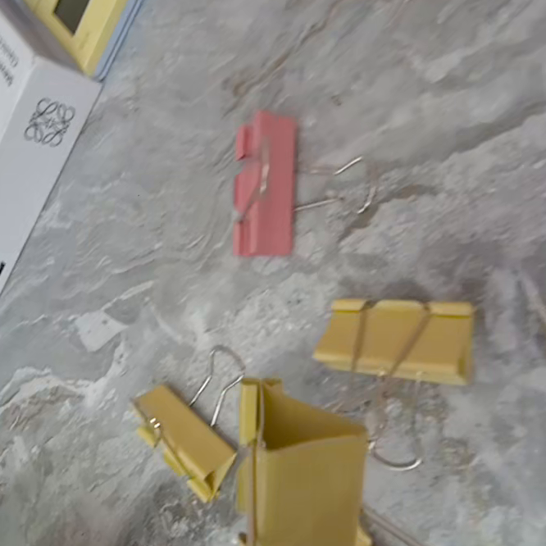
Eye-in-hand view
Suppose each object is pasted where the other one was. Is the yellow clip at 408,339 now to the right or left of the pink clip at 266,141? left
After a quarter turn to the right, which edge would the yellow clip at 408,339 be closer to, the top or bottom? bottom
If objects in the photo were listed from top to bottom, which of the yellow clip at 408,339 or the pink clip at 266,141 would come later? the yellow clip
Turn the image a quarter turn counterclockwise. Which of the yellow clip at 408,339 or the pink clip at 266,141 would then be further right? the yellow clip
